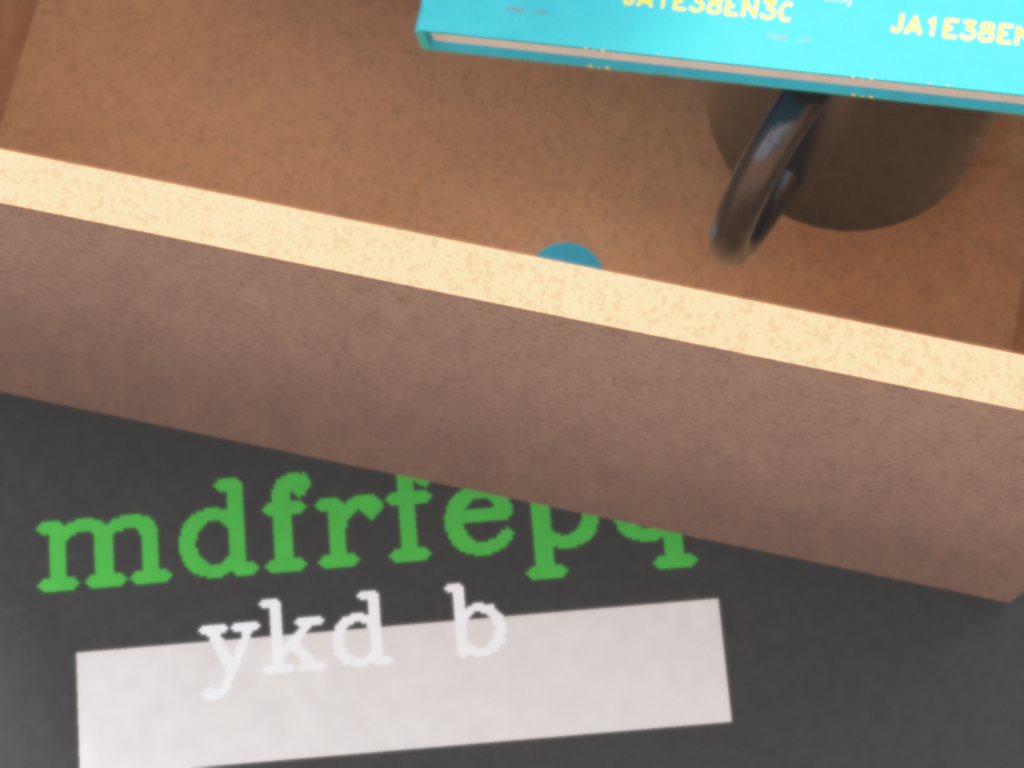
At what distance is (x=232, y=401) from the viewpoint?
1.736 feet

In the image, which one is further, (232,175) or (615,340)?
(232,175)

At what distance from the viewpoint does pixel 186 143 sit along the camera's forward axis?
0.592 meters

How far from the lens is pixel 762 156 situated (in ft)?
1.626

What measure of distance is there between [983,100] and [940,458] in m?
0.082

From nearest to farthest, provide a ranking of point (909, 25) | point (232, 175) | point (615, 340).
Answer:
point (615, 340) → point (909, 25) → point (232, 175)

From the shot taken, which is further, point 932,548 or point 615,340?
point 932,548

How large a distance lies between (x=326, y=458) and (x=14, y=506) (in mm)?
83

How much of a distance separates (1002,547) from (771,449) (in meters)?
0.075

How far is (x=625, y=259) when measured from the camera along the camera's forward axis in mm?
582

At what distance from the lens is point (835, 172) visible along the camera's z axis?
544 millimetres

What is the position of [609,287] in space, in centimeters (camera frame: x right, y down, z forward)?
(1.8, -1.8, 40.5)

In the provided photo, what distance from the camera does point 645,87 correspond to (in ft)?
1.952

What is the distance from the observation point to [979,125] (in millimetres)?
534

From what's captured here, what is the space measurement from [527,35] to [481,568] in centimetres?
15.0

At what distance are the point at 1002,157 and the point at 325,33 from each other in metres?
0.188

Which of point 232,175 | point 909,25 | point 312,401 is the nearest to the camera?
point 909,25

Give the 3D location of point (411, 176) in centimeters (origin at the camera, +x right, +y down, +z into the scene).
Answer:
(-2.7, -5.6, 58.9)

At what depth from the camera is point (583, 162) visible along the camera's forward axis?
589 millimetres

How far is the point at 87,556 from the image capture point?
565mm

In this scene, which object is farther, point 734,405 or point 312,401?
point 312,401

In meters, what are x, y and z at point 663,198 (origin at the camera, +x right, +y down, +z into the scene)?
(0.041, -0.050, 0.586)

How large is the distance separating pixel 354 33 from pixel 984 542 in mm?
225
